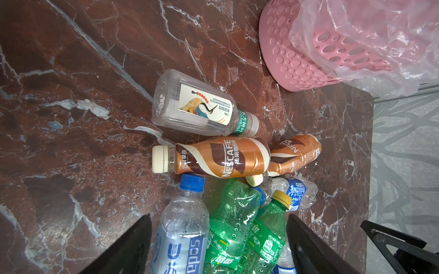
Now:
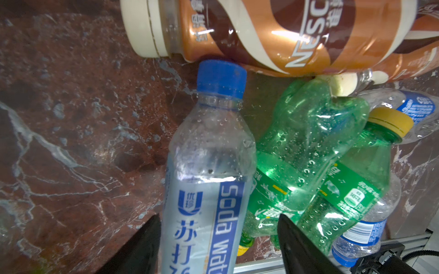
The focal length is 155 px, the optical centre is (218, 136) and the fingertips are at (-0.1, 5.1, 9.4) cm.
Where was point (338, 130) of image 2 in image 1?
[249, 205]
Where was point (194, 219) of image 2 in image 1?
[176, 261]
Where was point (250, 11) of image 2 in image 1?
[203, 155]
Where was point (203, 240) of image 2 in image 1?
out of view
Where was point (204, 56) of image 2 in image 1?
[184, 172]
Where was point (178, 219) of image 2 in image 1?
[167, 262]
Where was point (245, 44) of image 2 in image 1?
[202, 167]
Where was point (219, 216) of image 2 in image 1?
[189, 260]
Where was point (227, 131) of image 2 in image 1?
[194, 209]
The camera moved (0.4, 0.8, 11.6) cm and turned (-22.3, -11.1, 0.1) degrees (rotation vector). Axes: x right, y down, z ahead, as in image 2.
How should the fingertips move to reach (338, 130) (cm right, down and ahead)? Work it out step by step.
In image 1: (249, 205)
Lens distortion: small
Corrected for the turn = (249, 205) rotated by (22.3, 11.1, -0.1) degrees = (278, 142)
Disparity in x = 278 - 338 = -60 px
Pixels from centre = 278 - 218 = 60 px
Depth = (focal length * move right - pixels from centre * move ahead) / disparity = (155 * 0.4 - 60 * 11.6) / (-60) = (62 - 696) / (-60) = -634 / (-60) = 10.6 cm
Right of the camera = (x - centre x) * depth / focal length = (338 - 218) * 10.6 / 155 = 8.2 cm
Down from the camera = (y - centre y) * depth / focal length = (130 - 136) * 10.6 / 155 = -0.4 cm
From the fingertips = (right, down, depth) - fingertips = (8.2, -0.4, 10.6) - (-0.1, 5.1, 9.4) = (8.3, -5.5, 1.2) cm
Would the fingertips close on that exact spot? no
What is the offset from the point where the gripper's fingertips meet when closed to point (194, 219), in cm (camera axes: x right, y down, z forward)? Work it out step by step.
In image 1: (176, 261)
Lens distortion: small, but non-square pixels can throw off triangulation
Estimated depth ≈ 8.8 cm
Right of the camera ≈ -1.4 cm
Down from the camera ≈ 4.4 cm
From the fingertips = (right, down, depth) - fingertips = (-1.4, 4.4, 8.8) - (-0.1, 5.1, 9.4) = (-1.3, -0.7, -0.6) cm
Would the fingertips close on that exact spot? yes
